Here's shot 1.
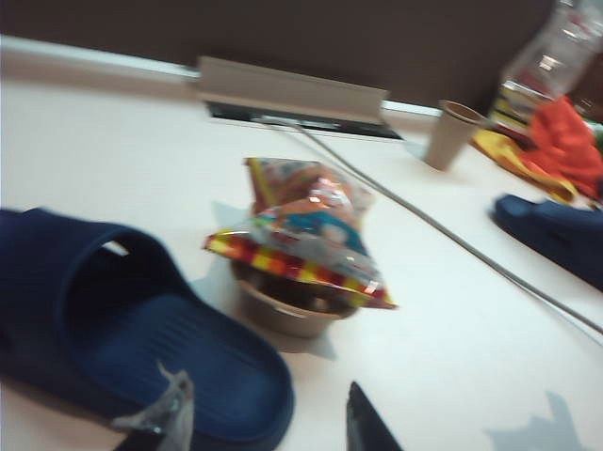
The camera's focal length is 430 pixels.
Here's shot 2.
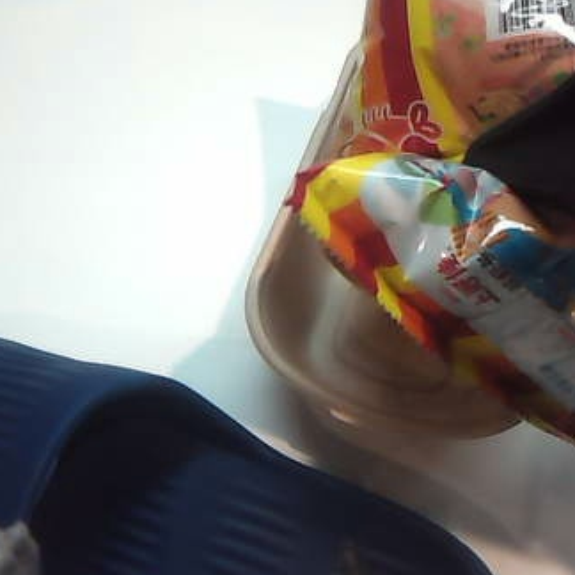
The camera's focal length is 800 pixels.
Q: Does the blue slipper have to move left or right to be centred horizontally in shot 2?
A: Right
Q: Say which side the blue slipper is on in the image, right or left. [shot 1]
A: Left
